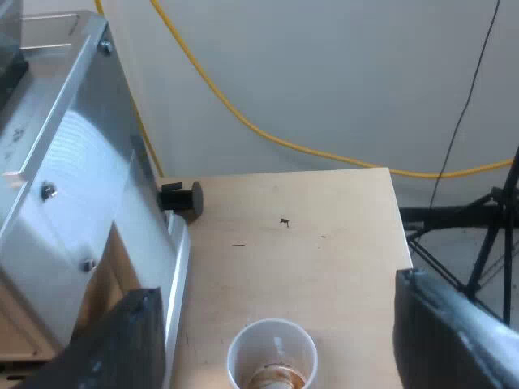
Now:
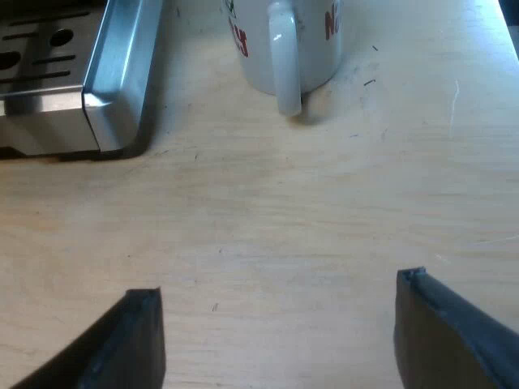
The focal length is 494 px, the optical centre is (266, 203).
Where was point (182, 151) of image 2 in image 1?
out of view
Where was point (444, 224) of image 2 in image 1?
out of view
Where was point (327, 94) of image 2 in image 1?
out of view
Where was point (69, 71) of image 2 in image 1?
out of view
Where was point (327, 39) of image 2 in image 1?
out of view
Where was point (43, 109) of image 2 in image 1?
out of view
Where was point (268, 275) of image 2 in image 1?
out of view
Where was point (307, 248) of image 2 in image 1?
out of view
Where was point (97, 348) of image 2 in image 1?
on the gripper
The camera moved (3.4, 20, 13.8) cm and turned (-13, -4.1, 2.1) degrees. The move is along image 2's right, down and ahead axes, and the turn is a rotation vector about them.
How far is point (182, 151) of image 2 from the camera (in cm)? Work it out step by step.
Match in image 1: out of view, so can't triangulate
Depth ≈ 36.7 cm
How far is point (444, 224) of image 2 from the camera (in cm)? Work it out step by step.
Match in image 1: out of view, so can't triangulate
Depth ≈ 30.5 cm
